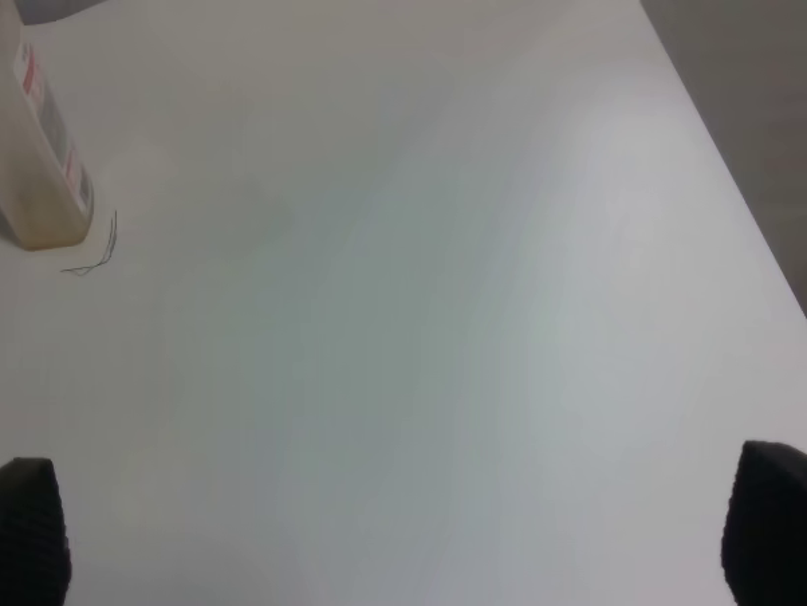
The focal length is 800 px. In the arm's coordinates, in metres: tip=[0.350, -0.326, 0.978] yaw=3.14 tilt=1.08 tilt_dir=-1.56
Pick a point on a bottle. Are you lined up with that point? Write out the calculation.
Bottle: at (4, 113)
Going straight down, the gripper lands: below the picture
Gap right in the picture ≈ -0.187 m
Gap up in the picture ≈ 0.284 m
Picture right, in the arm's axes = (cos(yaw), sin(yaw)) = (cos(3.14), sin(3.14)) = (-1.000, 0.002)
Picture up, in the arm's axes = (-sin(yaw), cos(yaw)) = (-0.002, -1.000)
Move = gap right · picture right + gap up · picture up = -0.187 · (-1.000, 0.002) + 0.284 · (-0.002, -1.000) = (0.186, -0.284) m
Goal = tip + move = (0.350, -0.326) + (0.186, -0.284) = (0.536, -0.610) m
Length of the move = √(0.186² + (-0.284)²) = 0.339 m
Lined up (within 0.02 m)? 0.339 ≥ 0.02, so no
